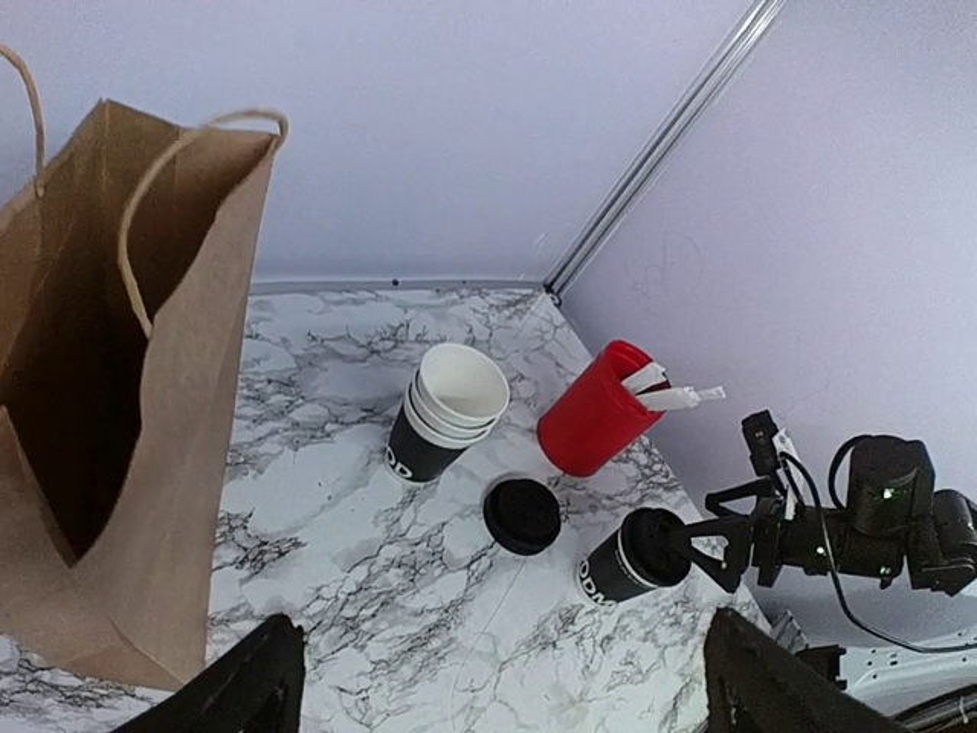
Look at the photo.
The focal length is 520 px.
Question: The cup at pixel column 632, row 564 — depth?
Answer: 466 millimeters

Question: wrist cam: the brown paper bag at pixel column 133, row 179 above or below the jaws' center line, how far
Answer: Up 94 millimeters

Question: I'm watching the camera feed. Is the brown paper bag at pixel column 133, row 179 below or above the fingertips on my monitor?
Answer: Above

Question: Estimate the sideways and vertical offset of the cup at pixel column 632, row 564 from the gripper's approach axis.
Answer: Right 129 millimeters / down 272 millimeters

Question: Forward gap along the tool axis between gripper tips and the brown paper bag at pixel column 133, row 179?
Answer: 202 millimeters

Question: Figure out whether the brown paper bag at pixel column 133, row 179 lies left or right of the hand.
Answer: Left

